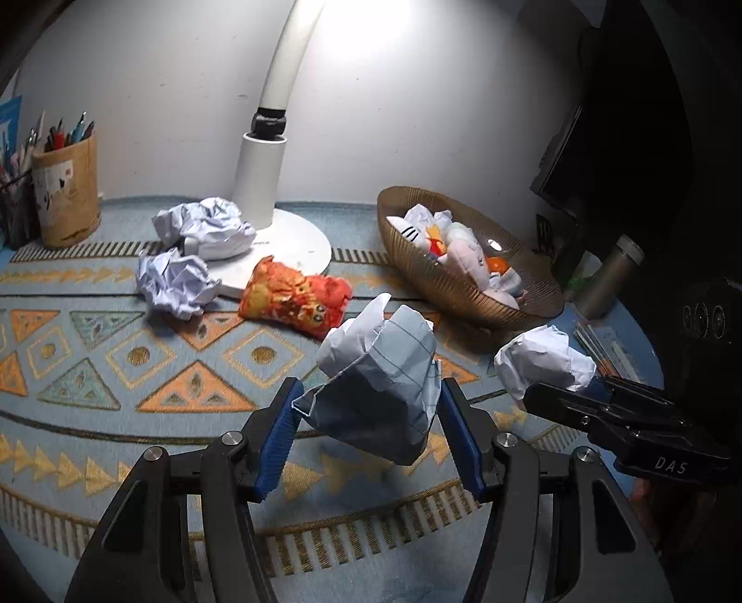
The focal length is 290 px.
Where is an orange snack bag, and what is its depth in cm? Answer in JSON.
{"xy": [297, 302], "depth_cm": 21.4}
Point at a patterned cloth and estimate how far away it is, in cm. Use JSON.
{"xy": [138, 371], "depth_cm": 15.0}
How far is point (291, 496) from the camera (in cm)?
13.6
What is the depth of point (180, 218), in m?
0.220
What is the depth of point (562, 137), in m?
0.273
